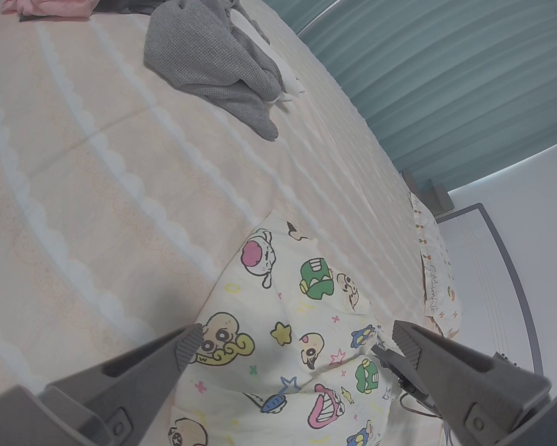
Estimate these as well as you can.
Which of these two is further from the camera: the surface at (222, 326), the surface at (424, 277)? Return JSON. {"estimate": "surface at (424, 277)"}
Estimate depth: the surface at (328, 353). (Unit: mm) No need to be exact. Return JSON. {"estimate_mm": 186}
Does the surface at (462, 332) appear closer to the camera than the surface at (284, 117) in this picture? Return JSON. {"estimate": false}
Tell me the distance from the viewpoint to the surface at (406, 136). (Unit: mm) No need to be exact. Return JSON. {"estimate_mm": 1234}
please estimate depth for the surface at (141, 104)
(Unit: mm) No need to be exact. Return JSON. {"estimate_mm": 178}
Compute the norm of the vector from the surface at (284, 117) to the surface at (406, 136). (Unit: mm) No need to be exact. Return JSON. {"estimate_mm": 1335}
